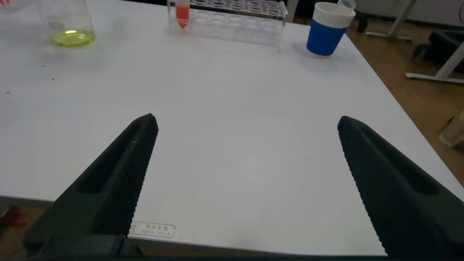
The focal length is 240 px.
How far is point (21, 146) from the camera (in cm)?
26.1
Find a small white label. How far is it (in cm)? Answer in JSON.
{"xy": [142, 228], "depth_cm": 21.4}
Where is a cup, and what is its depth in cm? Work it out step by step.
Location: (330, 21)
Opposite edges: (312, 26), (344, 32)
Size in the image = sqrt((344 - 312)**2 + (32 - 26)**2) = 33 px
Real size ~ 6.3 cm
Distance from the camera = focal length * real size / size in the image = 240 * 6.3 / 33 = 45.8 cm
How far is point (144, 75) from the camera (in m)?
0.38
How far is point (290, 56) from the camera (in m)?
0.49
